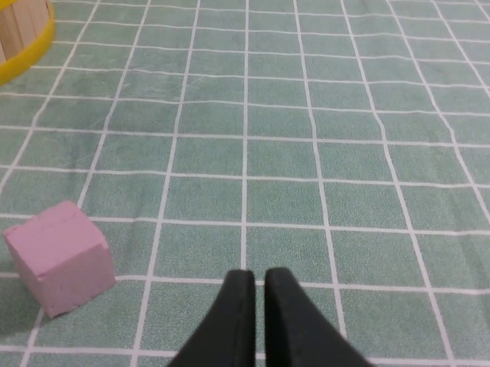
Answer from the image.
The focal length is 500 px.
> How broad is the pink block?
4.4 cm
